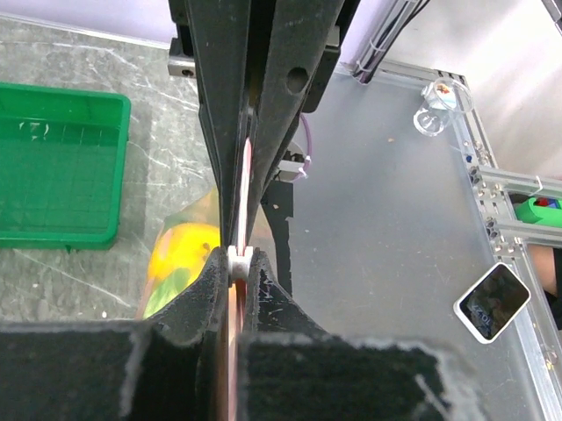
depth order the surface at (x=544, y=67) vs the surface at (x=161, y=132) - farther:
surface at (x=544, y=67)
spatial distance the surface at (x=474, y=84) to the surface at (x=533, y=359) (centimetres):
79.5
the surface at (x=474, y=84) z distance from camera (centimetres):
111.8
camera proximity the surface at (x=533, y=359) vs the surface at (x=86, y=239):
surface at (x=86, y=239)
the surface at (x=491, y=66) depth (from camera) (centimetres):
107.2
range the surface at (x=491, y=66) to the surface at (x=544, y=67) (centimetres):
17.7
